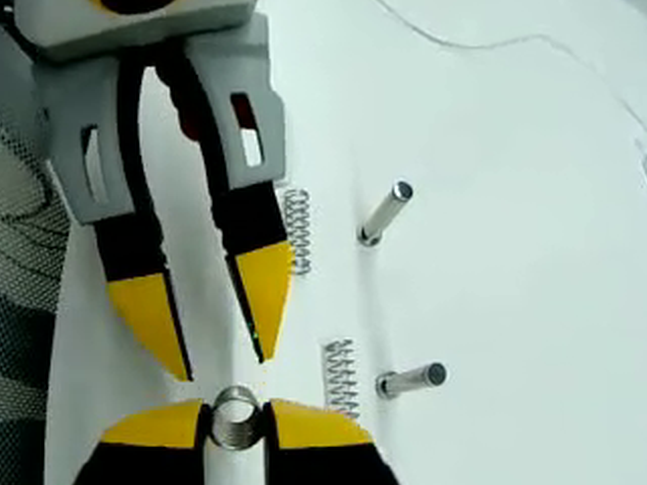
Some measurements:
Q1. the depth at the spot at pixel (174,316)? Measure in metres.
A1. 0.143 m

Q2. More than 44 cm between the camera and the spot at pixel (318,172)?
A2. Nope

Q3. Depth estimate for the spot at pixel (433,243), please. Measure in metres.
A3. 0.284 m

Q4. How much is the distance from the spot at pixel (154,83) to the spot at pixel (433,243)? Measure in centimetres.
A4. 23.3 cm

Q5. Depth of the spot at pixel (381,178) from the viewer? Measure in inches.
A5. 11.6 in

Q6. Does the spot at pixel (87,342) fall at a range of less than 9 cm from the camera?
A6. Nope

